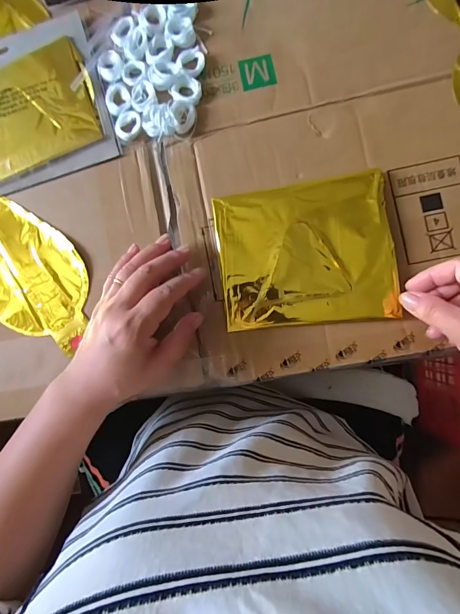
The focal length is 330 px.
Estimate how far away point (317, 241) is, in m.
0.30
